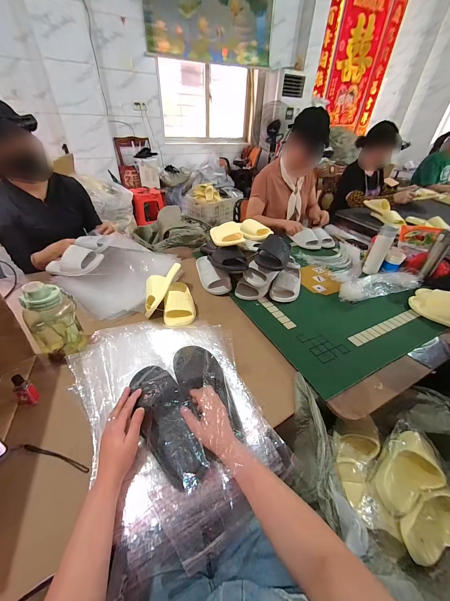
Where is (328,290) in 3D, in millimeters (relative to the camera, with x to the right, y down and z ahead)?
(426, -42, 963)

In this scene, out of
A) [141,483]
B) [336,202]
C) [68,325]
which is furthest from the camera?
[336,202]

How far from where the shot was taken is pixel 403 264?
1076 mm

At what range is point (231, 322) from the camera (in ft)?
2.541

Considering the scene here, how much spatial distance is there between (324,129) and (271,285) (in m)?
0.925

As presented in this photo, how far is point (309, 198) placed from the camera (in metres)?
1.564

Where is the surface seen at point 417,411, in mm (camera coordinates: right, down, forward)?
(541, 311, 659)

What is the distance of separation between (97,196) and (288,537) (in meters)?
2.687

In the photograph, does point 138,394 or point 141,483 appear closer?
point 141,483

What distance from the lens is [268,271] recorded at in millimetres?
837

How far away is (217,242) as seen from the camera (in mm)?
906

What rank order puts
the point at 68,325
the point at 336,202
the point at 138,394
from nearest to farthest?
the point at 138,394
the point at 68,325
the point at 336,202

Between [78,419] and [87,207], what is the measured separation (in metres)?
0.975

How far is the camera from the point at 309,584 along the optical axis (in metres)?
0.313

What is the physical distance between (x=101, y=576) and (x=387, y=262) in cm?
131.1

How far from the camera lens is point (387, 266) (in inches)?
42.74

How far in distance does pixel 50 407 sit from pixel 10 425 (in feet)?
0.228

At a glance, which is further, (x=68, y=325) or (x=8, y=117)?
(x=8, y=117)

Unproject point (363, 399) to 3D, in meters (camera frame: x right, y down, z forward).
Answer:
(0.337, 0.241, 0.571)

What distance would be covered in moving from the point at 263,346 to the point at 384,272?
0.773 m

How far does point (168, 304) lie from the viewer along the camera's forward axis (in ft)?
2.521

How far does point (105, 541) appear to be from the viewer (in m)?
0.348

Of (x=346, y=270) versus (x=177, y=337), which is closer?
(x=177, y=337)
